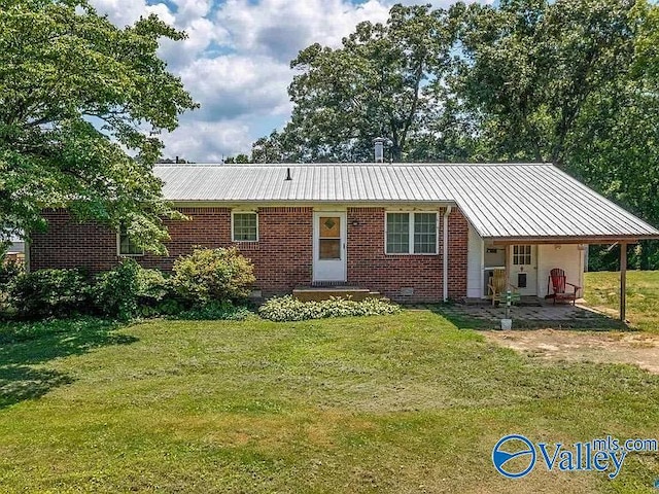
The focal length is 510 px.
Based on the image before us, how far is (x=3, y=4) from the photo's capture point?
25.1 ft

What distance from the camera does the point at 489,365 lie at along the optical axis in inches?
286

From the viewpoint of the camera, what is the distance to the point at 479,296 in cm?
1309

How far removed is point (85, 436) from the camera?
4.84 metres

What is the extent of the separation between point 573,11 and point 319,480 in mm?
24326

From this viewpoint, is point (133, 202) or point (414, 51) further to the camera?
point (414, 51)

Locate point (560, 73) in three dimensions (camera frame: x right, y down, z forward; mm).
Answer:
(10541, -7912, 23406)

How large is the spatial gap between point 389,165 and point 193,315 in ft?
27.3

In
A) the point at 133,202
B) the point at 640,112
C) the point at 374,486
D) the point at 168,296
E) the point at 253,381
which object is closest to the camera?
the point at 374,486

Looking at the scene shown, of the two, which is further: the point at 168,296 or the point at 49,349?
the point at 168,296

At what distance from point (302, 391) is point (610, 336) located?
246 inches

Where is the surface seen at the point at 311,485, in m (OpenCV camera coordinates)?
(-0.14, 1.86, 4.02)

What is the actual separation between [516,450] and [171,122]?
341 inches

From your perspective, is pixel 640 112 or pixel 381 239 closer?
pixel 381 239

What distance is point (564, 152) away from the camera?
2498 centimetres

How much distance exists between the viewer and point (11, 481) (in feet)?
13.3

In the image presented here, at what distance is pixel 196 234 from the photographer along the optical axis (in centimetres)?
1303

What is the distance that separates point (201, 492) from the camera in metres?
3.91

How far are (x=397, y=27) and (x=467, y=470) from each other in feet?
90.3

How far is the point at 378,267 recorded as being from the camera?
13.1 meters

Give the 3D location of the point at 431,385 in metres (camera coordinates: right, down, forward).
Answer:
(1.28, 1.74, 6.44)

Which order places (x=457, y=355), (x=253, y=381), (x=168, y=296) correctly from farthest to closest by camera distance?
(x=168, y=296) > (x=457, y=355) > (x=253, y=381)

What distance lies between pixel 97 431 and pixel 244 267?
7.05 m
